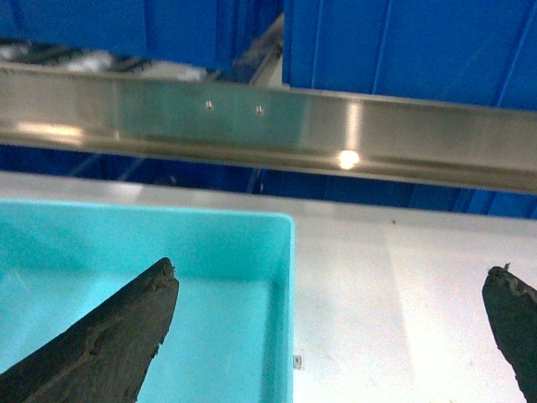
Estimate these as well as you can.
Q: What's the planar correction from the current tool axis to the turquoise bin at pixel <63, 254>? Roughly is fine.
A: 25 centimetres left, then 18 centimetres down
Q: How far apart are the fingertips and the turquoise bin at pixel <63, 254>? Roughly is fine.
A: 38 centimetres
